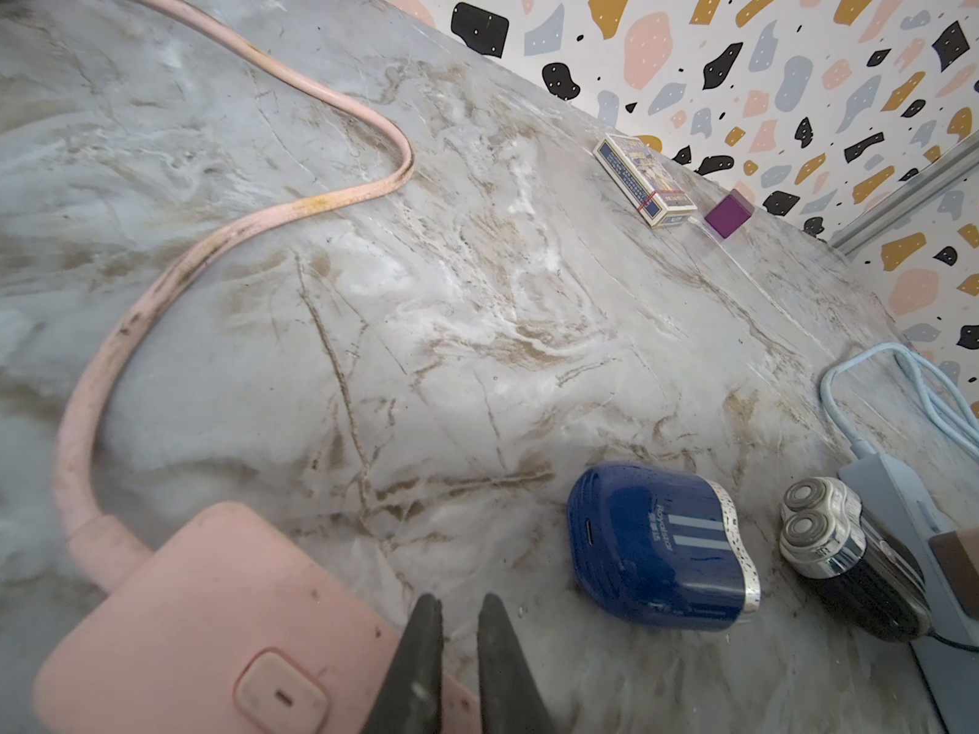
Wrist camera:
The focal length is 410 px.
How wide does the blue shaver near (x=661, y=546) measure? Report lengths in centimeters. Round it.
Close to 7 centimeters.
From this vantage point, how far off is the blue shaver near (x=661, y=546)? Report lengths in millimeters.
Somewhere near 139 millimeters.
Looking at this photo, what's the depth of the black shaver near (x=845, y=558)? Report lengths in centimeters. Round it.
Around 19 centimeters.
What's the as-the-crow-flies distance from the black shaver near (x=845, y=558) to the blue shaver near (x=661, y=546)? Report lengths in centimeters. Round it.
13 centimeters or so.
